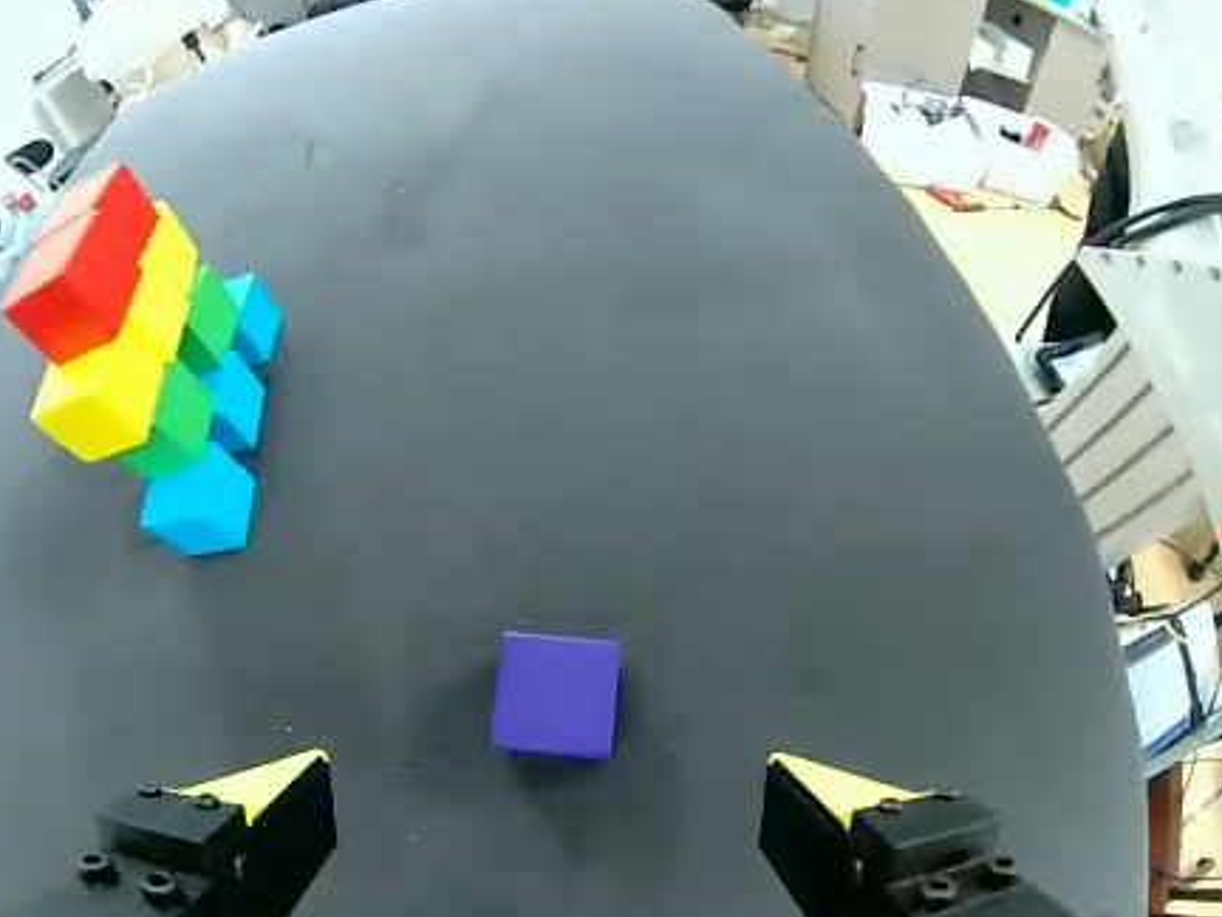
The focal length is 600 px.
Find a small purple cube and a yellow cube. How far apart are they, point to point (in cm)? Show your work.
Small purple cube: at (558, 680), depth ≈ 14.6 cm
Yellow cube: at (94, 406), depth ≈ 13.1 cm
Gap across the image ≈ 15.1 cm
Depth gap = 14.6 − 13.1 = 1.5 cm
Total distance = √(gap across the image² + depth gap²) = √(15.1² + 1.5²) = 15.2 cm
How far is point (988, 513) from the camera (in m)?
0.18
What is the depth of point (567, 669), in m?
0.15
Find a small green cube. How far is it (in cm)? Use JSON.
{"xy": [173, 445], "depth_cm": 16.7}
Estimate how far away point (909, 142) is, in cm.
120.1
